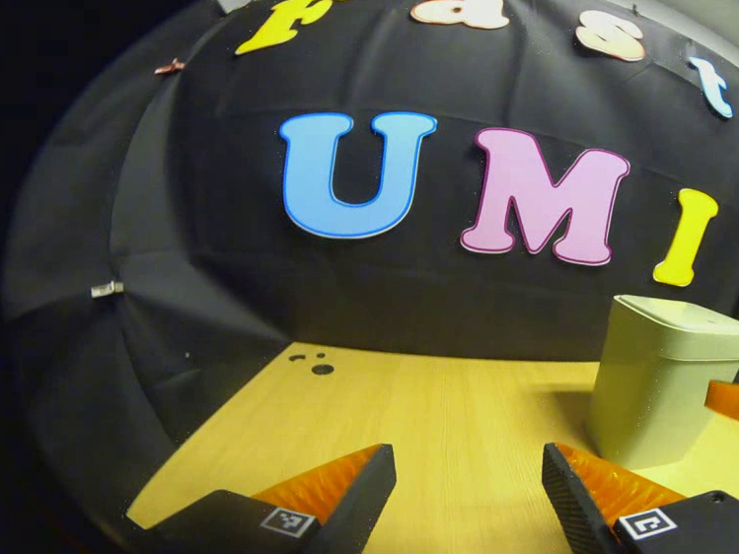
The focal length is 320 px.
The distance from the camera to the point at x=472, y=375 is 68.0 cm.
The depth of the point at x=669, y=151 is 45.0 cm.
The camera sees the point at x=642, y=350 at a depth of 27.4 cm.
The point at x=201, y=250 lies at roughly 78.9 cm from the camera.
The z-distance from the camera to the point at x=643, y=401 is 25.7 cm.
